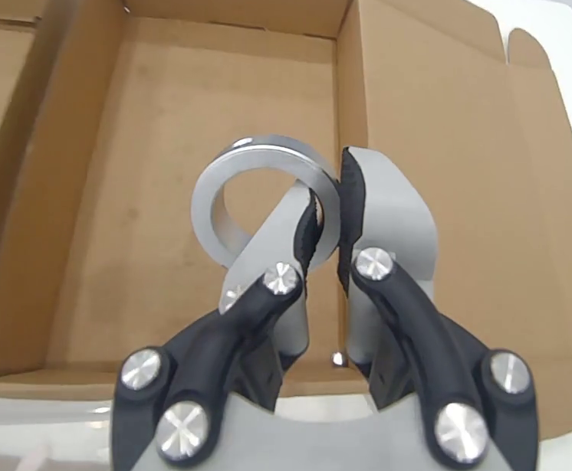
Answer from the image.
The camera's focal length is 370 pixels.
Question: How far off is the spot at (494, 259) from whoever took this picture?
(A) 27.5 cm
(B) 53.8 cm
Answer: A

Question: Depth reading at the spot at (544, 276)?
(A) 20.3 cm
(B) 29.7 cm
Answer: B

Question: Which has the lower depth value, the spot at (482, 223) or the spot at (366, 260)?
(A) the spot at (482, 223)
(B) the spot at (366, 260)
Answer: B

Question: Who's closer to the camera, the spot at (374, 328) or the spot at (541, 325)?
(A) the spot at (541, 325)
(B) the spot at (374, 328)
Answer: B

